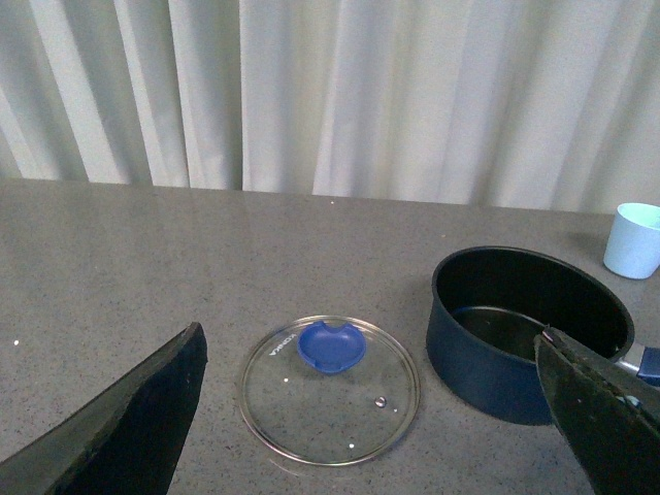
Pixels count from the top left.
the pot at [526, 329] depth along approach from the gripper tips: 27.4cm
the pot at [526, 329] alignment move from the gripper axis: 21.1cm right, 23.1cm down
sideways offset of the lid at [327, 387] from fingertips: 1.0cm left
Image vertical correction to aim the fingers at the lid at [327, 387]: down
